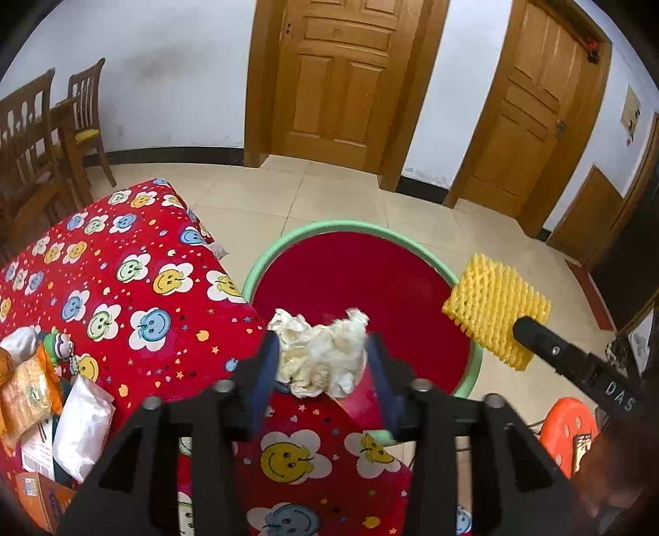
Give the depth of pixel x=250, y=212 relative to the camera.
1176 mm.

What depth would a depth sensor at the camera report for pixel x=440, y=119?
1130 mm.

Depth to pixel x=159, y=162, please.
1438 mm.

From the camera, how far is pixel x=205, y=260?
201 mm.

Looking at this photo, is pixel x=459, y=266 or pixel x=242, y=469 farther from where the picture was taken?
Pixel x=459, y=266.

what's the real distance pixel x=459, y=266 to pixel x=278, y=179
1115 mm.

